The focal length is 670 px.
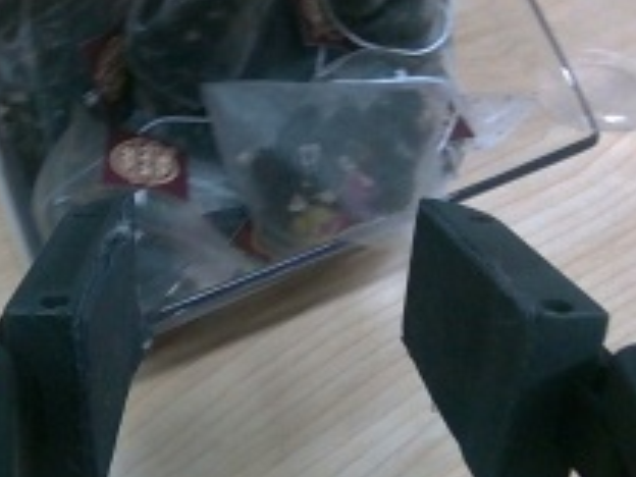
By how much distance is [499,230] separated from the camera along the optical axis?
0.321 feet

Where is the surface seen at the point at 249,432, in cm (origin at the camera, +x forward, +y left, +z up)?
(18.9, 2.0, -5.5)

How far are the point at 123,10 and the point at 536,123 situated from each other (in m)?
0.20

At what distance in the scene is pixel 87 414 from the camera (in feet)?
0.24

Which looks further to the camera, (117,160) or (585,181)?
(585,181)

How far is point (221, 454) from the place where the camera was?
0.605ft

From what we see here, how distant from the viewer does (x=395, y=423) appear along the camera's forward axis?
0.20 meters

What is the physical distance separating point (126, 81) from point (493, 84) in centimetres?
20.2

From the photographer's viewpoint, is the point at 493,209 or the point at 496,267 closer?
the point at 496,267

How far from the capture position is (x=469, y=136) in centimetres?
17.2

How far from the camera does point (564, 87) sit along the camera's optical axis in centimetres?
29.4

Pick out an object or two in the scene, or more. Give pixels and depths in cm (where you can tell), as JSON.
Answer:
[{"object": "clear box", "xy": [512, 32]}, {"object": "pyramid tea bag", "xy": [322, 163], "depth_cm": 14.8}]

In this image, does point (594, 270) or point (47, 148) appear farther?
point (594, 270)

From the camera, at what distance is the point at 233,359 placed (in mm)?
202

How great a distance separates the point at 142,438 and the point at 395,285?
96 mm

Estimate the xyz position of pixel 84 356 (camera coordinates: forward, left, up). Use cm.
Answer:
(7.2, 2.6, -1.3)

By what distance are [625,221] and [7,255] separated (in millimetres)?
221

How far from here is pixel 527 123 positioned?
286mm
